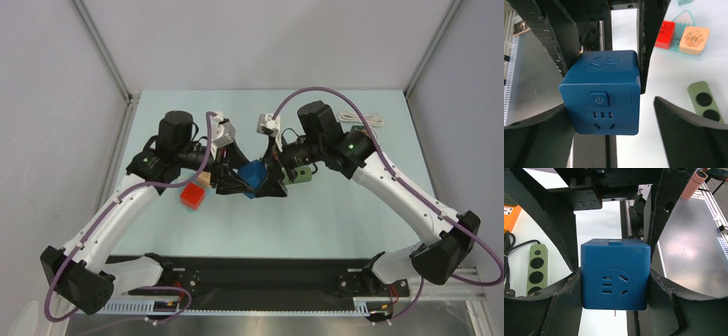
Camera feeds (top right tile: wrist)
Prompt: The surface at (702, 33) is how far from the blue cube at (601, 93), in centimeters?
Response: 34 centimeters

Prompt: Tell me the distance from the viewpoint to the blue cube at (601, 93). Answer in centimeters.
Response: 11 centimeters

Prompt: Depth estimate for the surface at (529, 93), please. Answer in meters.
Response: 0.62 meters

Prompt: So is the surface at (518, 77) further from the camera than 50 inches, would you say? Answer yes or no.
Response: No

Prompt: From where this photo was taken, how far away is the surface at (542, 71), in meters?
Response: 0.62 meters

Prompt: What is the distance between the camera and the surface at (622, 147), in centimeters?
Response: 41 centimeters

